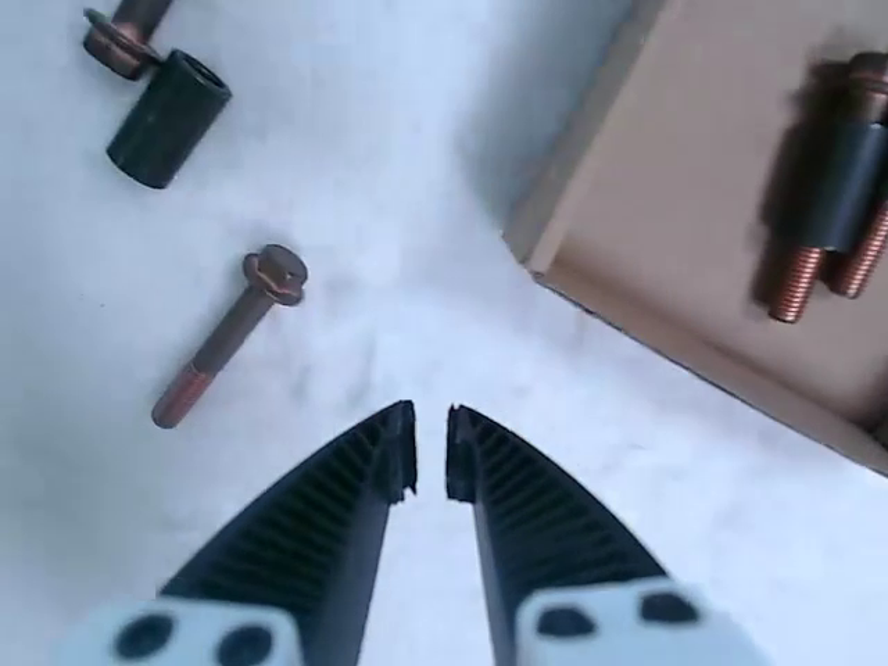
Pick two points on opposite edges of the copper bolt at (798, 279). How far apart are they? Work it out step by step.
True size ≈ 2.3 cm
Edges: (782, 320), (812, 247)
Apparent size = √((812 - 782)² + (320 - 247)²) = 79 px
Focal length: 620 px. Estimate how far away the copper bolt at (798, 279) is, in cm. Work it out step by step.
Distance from the camera = focal length · true size / apparent size = 620 · 2.3 / 79 = 18.1 cm
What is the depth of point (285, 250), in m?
0.188
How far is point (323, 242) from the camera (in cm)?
19.4
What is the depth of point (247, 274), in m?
0.184
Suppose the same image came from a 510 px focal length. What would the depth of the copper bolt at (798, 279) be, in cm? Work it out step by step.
Distance from the camera = focal length · true size / apparent size = 510 · 2.3 / 79 = 14.8 cm
